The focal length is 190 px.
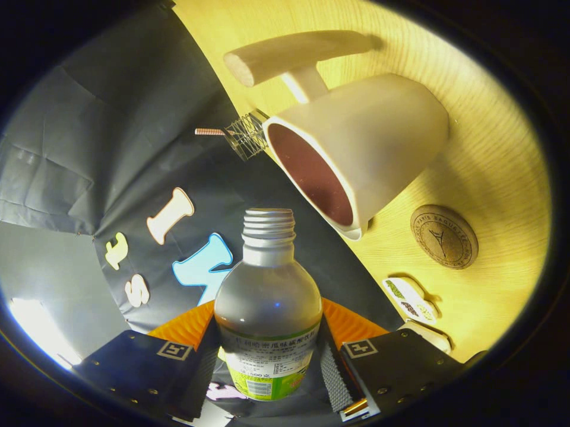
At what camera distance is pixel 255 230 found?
0.320 ft

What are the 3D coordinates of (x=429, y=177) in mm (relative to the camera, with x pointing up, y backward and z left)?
(34, -121, -116)

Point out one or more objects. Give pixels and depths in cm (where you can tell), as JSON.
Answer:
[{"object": "clear bottle", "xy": [268, 308]}, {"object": "table", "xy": [494, 154]}, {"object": "coaster", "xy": [443, 236]}, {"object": "cup", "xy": [358, 154], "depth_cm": 5.9}]

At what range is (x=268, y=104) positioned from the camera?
11.68 inches

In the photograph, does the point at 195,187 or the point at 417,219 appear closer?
the point at 417,219

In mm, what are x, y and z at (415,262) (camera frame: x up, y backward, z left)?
(-71, -207, -175)

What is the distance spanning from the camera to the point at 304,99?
6.6 centimetres

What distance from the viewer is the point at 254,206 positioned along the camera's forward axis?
663mm

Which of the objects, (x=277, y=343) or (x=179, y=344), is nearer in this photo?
(x=179, y=344)

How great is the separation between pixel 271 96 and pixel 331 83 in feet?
0.533

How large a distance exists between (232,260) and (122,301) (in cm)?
88.6

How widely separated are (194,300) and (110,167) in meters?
0.835

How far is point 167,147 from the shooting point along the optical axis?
2.381 ft

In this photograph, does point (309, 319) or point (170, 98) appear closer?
point (309, 319)

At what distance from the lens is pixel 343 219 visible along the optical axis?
0.312 ft

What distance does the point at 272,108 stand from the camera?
30.2 cm

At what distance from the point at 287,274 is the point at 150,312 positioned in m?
1.018

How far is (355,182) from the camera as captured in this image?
0.192 feet
